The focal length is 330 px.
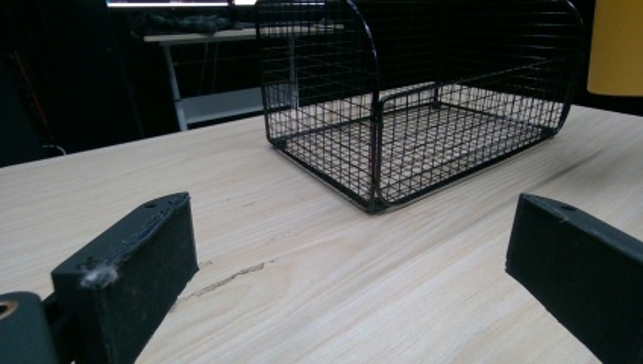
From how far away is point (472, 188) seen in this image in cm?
31.7

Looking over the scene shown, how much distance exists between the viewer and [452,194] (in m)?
0.309

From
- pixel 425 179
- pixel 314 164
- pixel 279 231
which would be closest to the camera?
pixel 279 231

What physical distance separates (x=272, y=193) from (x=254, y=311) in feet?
0.467

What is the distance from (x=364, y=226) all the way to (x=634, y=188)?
26.3cm

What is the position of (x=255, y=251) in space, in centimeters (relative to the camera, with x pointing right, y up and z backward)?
(-5.0, -5.1, -24.7)

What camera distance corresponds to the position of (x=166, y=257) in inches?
2.97

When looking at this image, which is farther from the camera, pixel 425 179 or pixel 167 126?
pixel 167 126

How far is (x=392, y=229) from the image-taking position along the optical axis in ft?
0.865

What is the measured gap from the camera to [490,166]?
34.9cm

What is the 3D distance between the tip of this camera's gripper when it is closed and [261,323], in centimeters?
11.4

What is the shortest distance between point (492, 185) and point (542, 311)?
0.154m

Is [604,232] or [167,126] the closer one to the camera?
[604,232]

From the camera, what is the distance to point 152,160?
1.311 ft

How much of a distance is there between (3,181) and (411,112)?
0.539 meters

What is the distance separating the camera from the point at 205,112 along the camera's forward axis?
1877 mm

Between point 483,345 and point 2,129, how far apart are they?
1254 millimetres

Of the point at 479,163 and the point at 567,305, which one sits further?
the point at 479,163

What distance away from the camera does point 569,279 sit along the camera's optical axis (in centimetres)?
6.5

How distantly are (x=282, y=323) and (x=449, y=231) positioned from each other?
149mm

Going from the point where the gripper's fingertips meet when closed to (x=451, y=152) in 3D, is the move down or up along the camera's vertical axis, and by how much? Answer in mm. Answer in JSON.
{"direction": "up", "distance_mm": 43}

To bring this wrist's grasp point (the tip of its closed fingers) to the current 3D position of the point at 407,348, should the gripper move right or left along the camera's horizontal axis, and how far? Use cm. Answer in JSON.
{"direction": "right", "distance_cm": 3.5}

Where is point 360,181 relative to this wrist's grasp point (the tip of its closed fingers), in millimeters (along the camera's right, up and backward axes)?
(29, 9, -218)

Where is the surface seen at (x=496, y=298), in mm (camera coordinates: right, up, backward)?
(106, -70, -199)

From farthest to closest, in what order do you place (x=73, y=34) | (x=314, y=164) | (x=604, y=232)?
(x=73, y=34), (x=314, y=164), (x=604, y=232)

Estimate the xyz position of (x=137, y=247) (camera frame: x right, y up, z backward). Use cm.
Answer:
(-3.7, -1.3, -6.6)

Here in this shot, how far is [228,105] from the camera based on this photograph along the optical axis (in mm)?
1904
